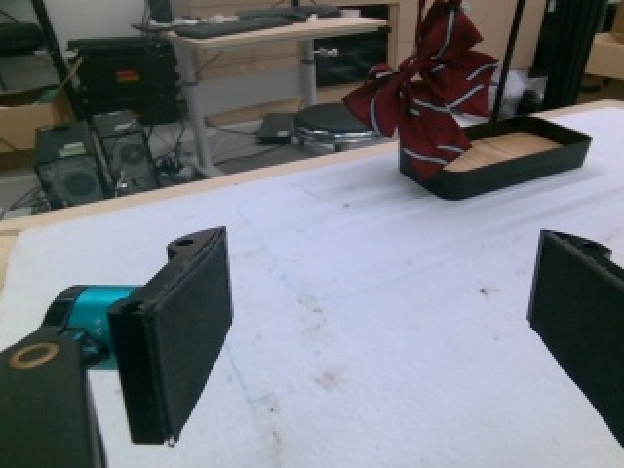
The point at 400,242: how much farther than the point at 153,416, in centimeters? 26.9 cm more distance.
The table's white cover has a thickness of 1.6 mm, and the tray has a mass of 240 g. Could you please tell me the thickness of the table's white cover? The table's white cover is 1.6 mm thick.
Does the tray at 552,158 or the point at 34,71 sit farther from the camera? I'd go with the point at 34,71.
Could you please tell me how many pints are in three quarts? There are six pints in three quarts.
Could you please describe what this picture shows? The picture shows a robot gripper's black fingers over a white-covered table, with a dark red striped bow by a black-rimmed tray at the far side and a cluttered room behind.
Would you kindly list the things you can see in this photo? I can see a pair of black gripper fingers, a white-covered table, a dark red striped bow, a black-rimmed tray, a desk, a stool and some boxes.
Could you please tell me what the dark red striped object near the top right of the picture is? A fabric bow.
